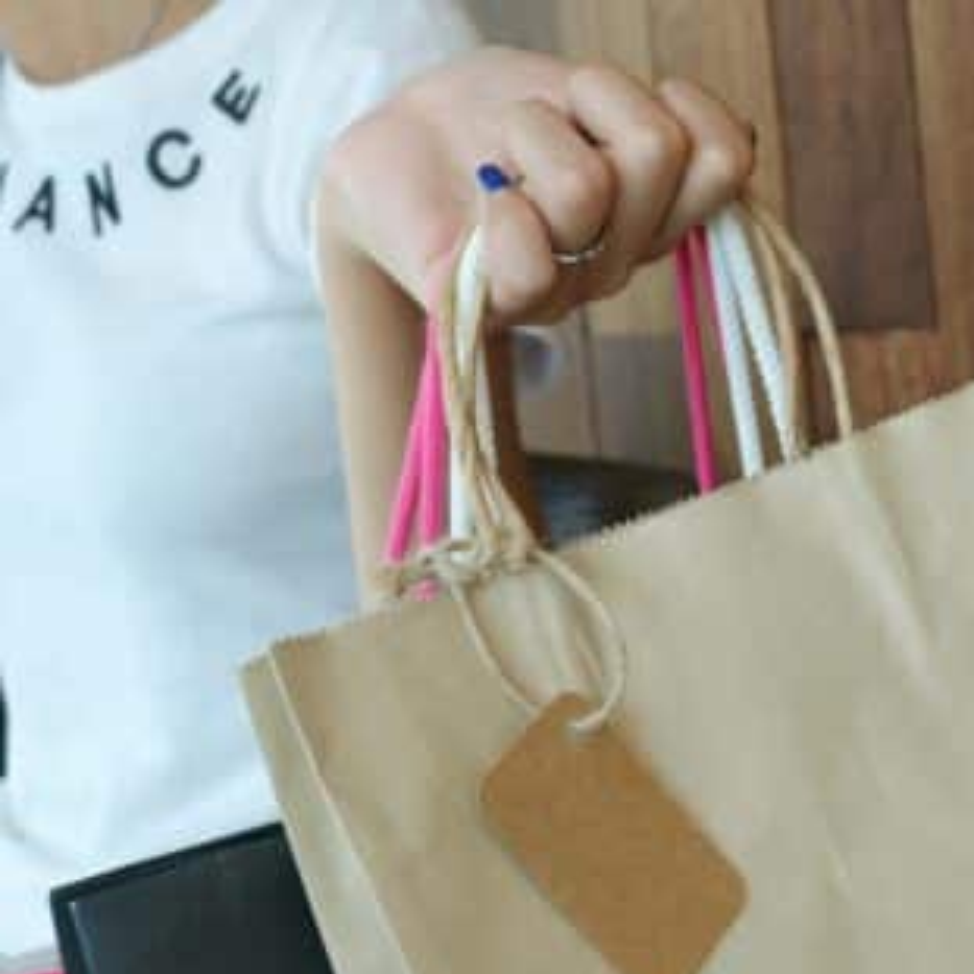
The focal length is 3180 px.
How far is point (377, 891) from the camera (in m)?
0.853
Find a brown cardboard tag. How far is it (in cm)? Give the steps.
Pixel: (612, 850)
Opposite edges: (521, 737), (703, 963)
Size in pixels = √((703 − 521)² + (963 − 737)²) = 290 px
Physical size ≈ 8.0 cm
Depth = focal length × physical size / size in pixels = 3180 × 8.0 / 290 = 87.7 cm
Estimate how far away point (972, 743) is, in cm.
93.2
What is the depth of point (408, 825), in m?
0.862
